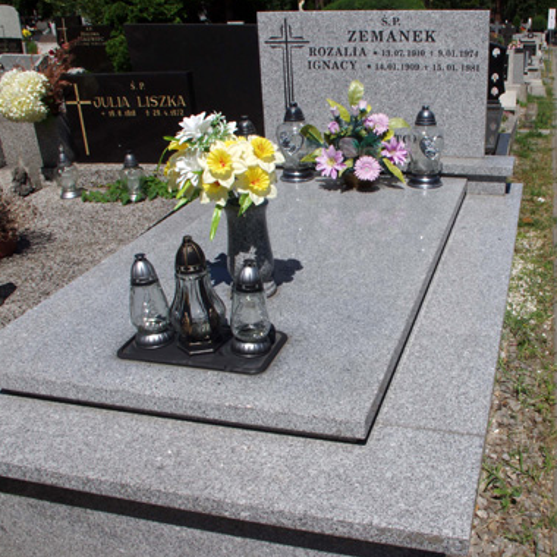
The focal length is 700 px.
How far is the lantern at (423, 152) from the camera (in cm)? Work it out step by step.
Endpoints: (428, 106), (422, 188)
Physical span ≈ 35.4 cm
Span in pixels = √((428 − 422)² + (188 − 106)²) = 82 px
Depth = focal length × physical span ÷ span in pixels = 700 × 35.4 ÷ 82 = 302.2 cm
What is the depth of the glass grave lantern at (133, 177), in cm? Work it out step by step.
Endpoints: (127, 152), (138, 201)
Physical span ≈ 25.7 cm
Span in pixels = √((138 − 127)² + (201 − 152)²) = 50 px
Depth = focal length × physical span ÷ span in pixels = 700 × 25.7 ÷ 50 = 359.8 cm
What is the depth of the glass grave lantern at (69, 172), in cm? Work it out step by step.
Endpoints: (62, 145), (71, 199)
Physical span ≈ 28.5 cm
Span in pixels = √((71 − 62)² + (199 − 145)²) = 55 px
Depth = focal length × physical span ÷ span in pixels = 700 × 28.5 ÷ 55 = 362.7 cm
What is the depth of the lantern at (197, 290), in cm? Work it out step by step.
Endpoints: (183, 235), (221, 345)
Physical span ≈ 29.6 cm
Span in pixels = √((221 − 183)² + (345 − 235)²) = 116 px
Depth = focal length × physical span ÷ span in pixels = 700 × 29.6 ÷ 116 = 178.6 cm
